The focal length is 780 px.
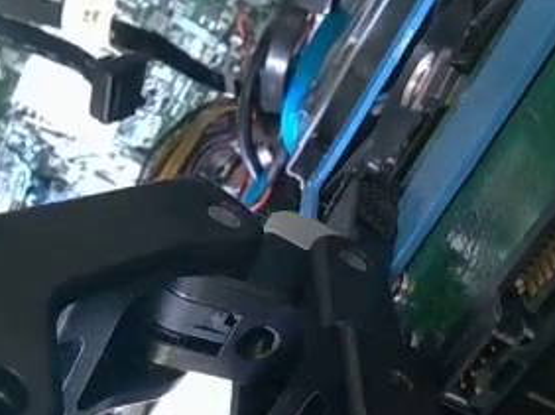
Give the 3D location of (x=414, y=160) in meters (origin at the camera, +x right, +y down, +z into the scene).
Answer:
(0.026, -0.009, 0.147)

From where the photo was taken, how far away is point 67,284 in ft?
0.28

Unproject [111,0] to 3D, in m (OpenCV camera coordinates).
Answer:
(-0.046, -0.058, 0.236)

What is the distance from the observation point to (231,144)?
0.31m

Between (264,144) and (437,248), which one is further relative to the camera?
(264,144)

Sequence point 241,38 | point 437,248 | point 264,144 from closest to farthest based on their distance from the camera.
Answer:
point 437,248, point 264,144, point 241,38

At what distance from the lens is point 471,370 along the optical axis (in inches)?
4.09

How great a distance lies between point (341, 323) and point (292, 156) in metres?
0.14

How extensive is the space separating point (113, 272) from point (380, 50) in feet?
0.48

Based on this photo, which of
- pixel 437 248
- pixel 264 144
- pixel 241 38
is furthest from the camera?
pixel 241 38

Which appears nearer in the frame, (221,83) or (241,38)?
(221,83)

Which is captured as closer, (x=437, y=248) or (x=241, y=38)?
(x=437, y=248)

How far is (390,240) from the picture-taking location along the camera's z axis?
0.438 ft

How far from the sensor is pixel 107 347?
0.10 meters

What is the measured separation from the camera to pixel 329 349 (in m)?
0.09

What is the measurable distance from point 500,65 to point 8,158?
309 mm

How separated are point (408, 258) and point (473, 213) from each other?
0.054 feet

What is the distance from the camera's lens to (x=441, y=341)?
10.9cm

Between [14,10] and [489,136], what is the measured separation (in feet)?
0.50

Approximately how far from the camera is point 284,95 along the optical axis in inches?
10.45

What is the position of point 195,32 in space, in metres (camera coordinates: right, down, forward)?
(-0.034, -0.075, 0.355)

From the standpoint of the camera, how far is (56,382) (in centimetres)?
7.2

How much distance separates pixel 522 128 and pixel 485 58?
0.03 m
